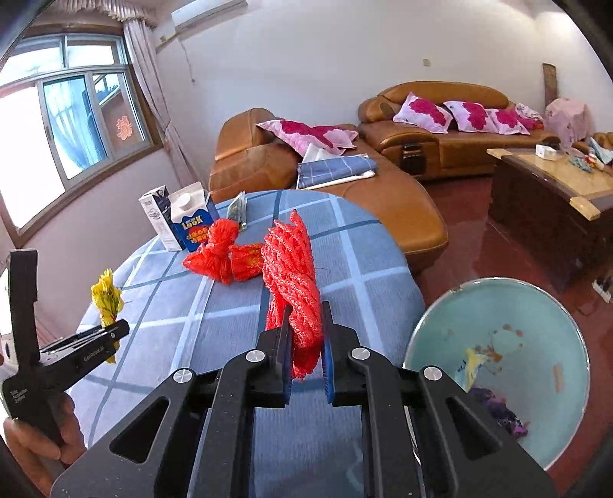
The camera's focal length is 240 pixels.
Depth to the yellow bag, please. Report lengths in cm. Answer in JSON.
=> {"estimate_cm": 19.4}
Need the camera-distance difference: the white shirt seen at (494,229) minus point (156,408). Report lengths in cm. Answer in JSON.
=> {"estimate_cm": null}
Could you check if point (220,86) is closer to the camera than 100 cm? Answer in JSON.
=> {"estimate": false}
